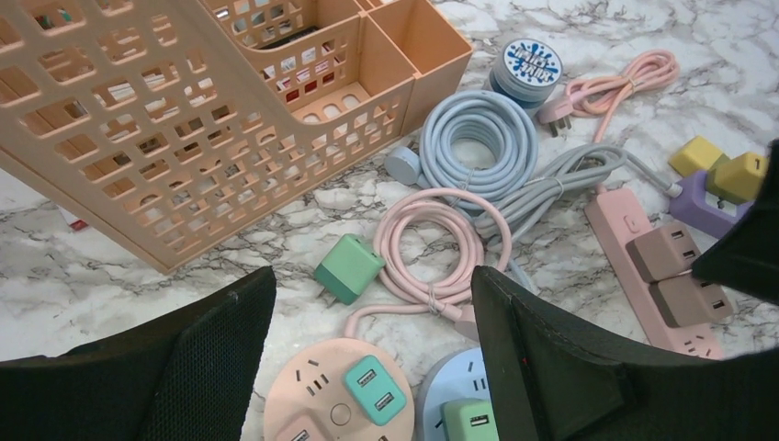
For alignment with the round tin located at 533,64, the direction of travel is right.
The distance separating the loose green plug located at 349,268 from the fingertips is 17 cm.
For the pink round power strip located at 311,390 versus the teal adapter located at 376,390, the item nearer the tool tip is the teal adapter.
